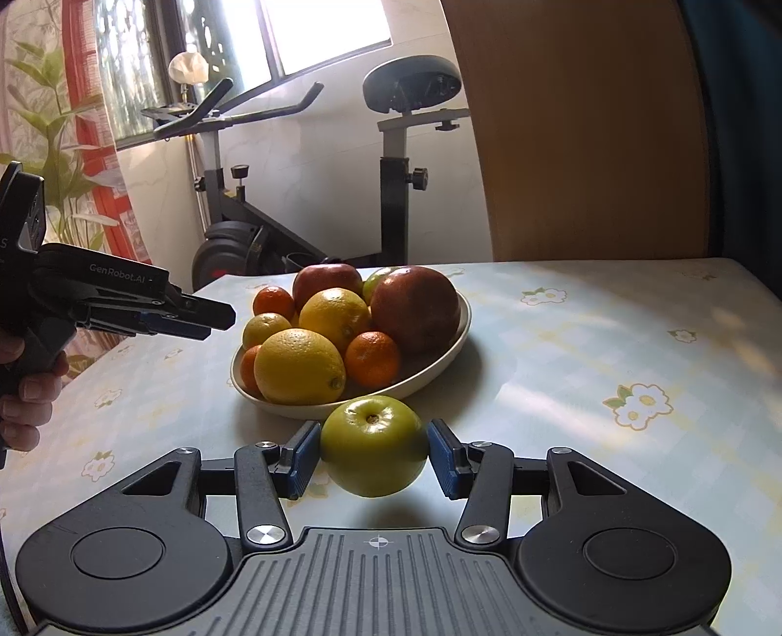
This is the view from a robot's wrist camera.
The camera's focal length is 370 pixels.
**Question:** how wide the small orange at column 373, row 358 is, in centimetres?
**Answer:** 3.8 cm

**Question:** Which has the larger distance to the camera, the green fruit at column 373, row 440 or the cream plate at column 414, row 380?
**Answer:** the cream plate

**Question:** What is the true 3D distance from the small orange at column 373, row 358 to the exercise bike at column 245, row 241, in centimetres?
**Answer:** 91.4 cm

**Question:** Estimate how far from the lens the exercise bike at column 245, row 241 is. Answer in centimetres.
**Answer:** 101.0 cm

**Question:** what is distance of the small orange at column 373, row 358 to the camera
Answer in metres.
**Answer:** 0.239 m

